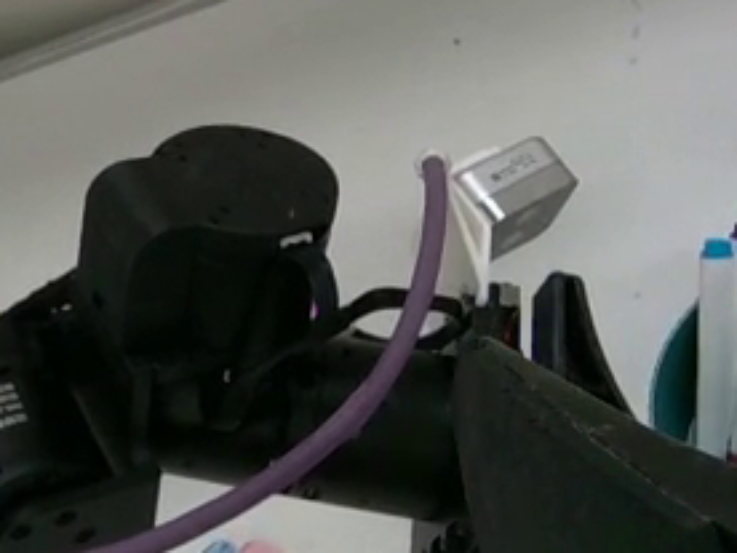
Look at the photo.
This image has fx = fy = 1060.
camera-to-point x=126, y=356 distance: 30 cm
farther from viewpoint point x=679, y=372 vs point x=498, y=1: Point x=498, y=1
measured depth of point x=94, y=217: 29 cm
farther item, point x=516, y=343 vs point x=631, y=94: Point x=631, y=94
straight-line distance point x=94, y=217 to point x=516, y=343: 14 cm
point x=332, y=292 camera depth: 32 cm
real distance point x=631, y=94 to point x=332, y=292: 38 cm
